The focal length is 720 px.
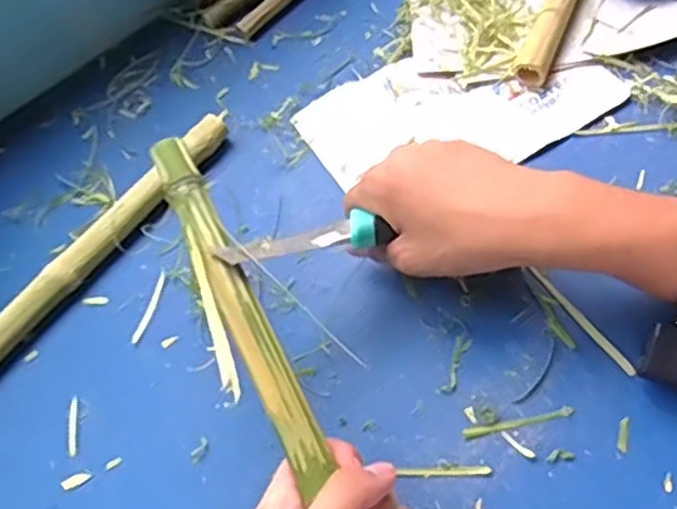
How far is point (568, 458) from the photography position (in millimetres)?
388

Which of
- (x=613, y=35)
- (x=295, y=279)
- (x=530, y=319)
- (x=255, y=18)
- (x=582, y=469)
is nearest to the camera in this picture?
(x=582, y=469)

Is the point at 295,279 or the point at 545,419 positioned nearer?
the point at 545,419

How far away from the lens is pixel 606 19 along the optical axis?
0.57 metres

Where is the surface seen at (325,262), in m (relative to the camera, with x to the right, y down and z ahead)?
(-0.005, 0.005, 0.494)

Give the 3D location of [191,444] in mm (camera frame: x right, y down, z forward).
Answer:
(-82, 111, 443)

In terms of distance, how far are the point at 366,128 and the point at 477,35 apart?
0.12m

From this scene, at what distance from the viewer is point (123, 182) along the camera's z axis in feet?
1.86

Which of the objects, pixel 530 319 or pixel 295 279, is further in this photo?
pixel 295 279

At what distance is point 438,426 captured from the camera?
41.4cm

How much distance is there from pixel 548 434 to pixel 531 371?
3.9 cm

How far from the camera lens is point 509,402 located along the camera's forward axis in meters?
0.41

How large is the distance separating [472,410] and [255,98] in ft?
1.02

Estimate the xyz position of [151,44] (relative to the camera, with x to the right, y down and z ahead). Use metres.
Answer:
(-0.153, -0.178, 0.648)

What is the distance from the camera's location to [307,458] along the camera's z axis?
1.177 feet

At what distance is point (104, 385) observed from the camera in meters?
0.48

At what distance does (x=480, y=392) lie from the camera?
42.0cm

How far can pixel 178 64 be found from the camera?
62.7cm

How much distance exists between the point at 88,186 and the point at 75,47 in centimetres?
14.3

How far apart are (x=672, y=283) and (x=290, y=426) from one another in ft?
0.72

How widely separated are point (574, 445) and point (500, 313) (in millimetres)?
95

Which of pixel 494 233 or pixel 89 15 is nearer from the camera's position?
pixel 494 233

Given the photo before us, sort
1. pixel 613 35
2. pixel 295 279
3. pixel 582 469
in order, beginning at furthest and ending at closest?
pixel 613 35 > pixel 295 279 > pixel 582 469
